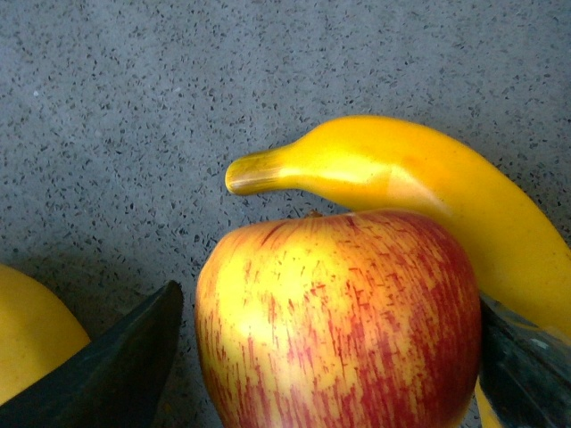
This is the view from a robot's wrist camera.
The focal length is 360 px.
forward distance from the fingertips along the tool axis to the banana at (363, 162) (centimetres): 4.0
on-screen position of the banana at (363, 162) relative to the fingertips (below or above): above
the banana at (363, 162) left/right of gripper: right
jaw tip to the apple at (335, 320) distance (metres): 0.037
